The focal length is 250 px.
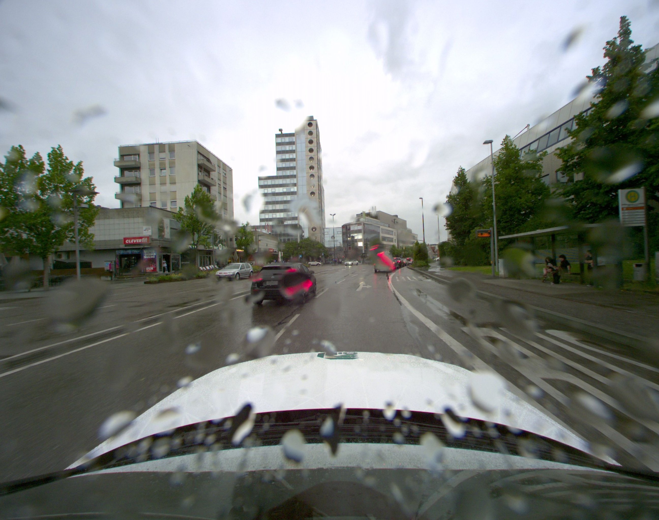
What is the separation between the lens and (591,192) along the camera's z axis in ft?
50.3

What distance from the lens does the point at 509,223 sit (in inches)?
941

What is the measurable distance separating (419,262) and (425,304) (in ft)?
82.9

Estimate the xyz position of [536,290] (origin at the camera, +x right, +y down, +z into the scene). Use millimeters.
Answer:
(7767, 1208, 9482)

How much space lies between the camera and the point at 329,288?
12.5 meters

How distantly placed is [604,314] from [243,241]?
1761 inches

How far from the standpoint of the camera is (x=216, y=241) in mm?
47524

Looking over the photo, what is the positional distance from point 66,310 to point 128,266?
2647 cm

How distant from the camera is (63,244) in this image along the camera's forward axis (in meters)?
16.7

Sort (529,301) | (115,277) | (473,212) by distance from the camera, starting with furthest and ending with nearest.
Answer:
(473,212) → (115,277) → (529,301)

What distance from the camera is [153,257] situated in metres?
29.1

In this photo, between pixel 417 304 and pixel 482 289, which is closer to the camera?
pixel 417 304

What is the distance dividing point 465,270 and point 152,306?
72.6ft

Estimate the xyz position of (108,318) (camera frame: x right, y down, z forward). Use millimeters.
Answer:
(-6246, 1625, 6820)

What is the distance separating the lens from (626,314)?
216 inches

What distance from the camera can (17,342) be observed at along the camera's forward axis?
4.82 metres

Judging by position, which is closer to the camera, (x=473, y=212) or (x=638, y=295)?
(x=638, y=295)

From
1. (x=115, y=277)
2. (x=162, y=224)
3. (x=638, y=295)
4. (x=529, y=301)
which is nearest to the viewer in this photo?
(x=529, y=301)

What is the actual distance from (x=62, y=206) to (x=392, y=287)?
21.9m

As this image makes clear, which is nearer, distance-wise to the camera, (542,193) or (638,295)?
(638,295)

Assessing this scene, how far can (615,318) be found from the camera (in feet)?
16.5

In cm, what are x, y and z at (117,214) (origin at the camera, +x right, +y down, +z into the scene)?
(-2504, -500, 2854)

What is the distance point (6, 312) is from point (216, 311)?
742 centimetres
